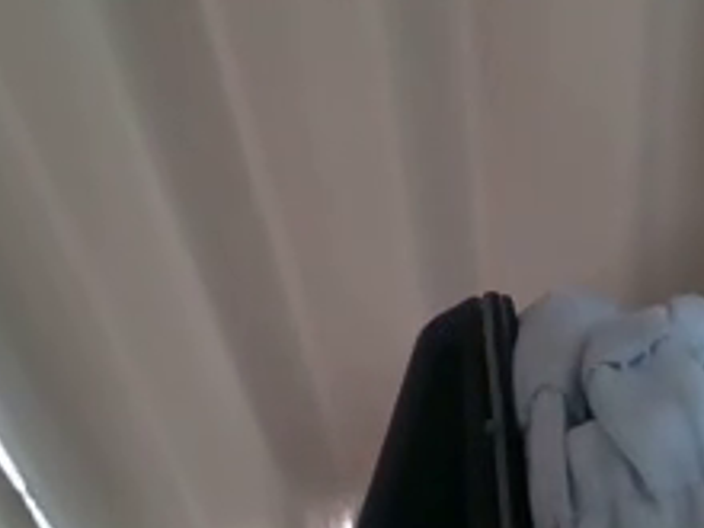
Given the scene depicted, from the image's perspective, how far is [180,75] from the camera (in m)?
0.751

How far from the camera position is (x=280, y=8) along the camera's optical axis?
746mm

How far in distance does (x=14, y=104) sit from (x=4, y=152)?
37mm

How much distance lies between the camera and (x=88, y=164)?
0.766m

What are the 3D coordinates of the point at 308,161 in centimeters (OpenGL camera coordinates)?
(-3.3, 7.7, -82.0)

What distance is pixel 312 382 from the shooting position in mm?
963

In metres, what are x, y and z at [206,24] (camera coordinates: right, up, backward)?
(-0.098, 0.161, -0.745)

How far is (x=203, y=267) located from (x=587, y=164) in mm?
342

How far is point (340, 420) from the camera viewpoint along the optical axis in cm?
100.1

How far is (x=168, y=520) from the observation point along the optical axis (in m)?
1.013

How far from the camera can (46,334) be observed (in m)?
0.840

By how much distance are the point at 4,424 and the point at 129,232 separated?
7.76 inches

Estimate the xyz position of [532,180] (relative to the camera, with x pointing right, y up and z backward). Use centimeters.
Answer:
(15.5, 7.2, -91.1)

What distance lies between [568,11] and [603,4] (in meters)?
0.029

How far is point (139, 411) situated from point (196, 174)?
243 millimetres

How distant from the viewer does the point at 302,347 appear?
0.936 metres

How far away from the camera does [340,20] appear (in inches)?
29.56
